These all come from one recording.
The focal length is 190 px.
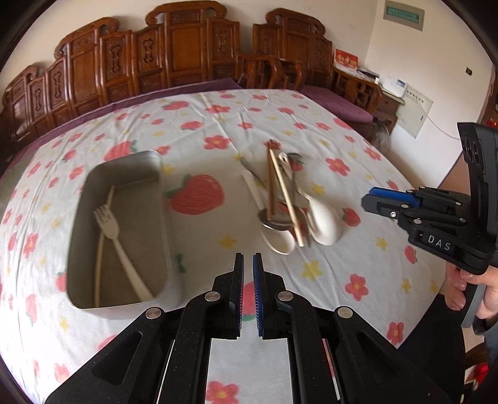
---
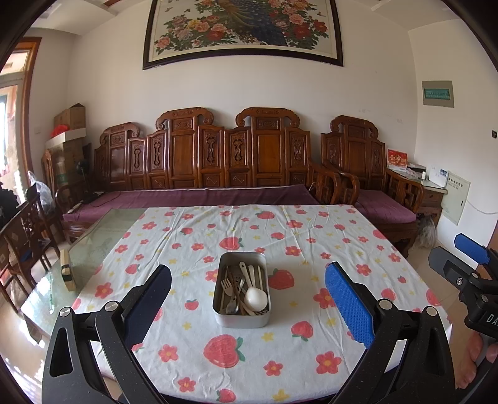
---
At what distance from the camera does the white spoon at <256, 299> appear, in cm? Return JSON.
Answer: {"answer_cm": 39.7}
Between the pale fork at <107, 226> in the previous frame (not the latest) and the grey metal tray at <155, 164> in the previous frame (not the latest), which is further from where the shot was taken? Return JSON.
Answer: {"answer": "grey metal tray"}
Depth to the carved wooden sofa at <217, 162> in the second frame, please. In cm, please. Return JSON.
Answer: {"answer_cm": 149.1}
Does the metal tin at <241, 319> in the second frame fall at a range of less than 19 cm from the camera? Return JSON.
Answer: {"answer": false}
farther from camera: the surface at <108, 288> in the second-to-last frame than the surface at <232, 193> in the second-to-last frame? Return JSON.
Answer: {"answer": false}
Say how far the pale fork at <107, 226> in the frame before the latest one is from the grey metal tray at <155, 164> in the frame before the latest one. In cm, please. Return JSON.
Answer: {"answer_cm": 11.3}
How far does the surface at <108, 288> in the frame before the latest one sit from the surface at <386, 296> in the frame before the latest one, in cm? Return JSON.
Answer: {"answer_cm": 34.9}
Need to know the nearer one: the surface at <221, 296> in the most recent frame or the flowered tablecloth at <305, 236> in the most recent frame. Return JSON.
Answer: {"answer": "surface at <221, 296> in the most recent frame"}
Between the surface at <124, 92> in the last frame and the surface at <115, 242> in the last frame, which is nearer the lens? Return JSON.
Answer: {"answer": "surface at <115, 242> in the last frame"}
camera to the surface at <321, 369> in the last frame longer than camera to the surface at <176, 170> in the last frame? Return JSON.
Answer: {"answer": false}
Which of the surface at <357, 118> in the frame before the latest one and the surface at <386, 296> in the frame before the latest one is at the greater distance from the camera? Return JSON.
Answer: {"answer": "surface at <357, 118> in the frame before the latest one"}
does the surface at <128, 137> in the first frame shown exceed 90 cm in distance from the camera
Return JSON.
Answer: {"answer": false}
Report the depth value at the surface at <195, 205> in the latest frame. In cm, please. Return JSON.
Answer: {"answer_cm": 121.5}
